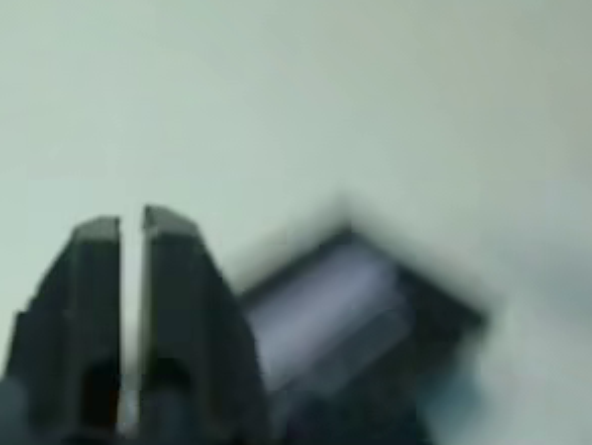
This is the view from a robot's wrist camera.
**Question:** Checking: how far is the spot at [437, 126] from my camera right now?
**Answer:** The camera is 29.5 centimeters from the spot at [437, 126].

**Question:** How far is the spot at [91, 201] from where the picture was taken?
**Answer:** Close to 22.6 centimeters.

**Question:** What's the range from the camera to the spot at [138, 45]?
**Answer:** Estimated at 32.1 centimeters.

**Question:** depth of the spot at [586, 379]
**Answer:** It's about 20.3 centimeters away.

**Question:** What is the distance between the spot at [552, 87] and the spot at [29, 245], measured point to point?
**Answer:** It's about 25.7 centimeters.

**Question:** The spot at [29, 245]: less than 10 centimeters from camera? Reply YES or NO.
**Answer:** NO

